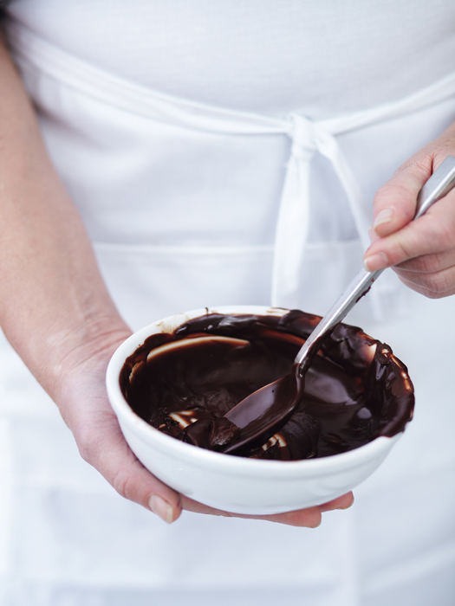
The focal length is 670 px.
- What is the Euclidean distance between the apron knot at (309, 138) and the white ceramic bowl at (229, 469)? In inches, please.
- 10.6 in
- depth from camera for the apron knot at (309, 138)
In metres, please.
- 0.484 m
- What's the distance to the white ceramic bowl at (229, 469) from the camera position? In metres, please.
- 0.308 m
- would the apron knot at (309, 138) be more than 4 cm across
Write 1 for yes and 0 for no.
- 0
